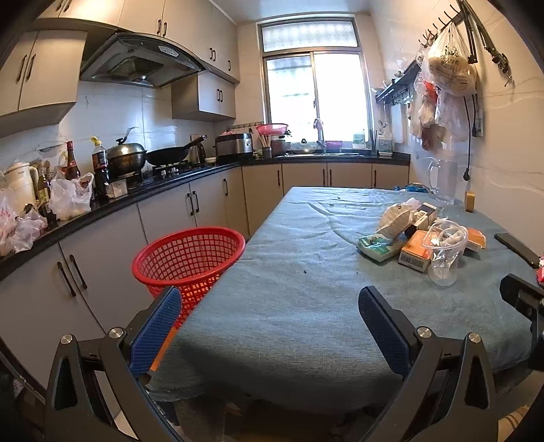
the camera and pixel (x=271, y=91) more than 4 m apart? nope
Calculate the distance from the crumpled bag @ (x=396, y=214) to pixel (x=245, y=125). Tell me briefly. Around 2.21 m.
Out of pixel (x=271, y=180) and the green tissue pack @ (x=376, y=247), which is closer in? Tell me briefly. That would be the green tissue pack @ (x=376, y=247).
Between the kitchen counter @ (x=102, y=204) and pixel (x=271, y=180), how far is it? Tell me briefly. approx 1.35 m
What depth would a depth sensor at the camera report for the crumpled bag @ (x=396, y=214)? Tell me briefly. Somewhere near 0.27 m.
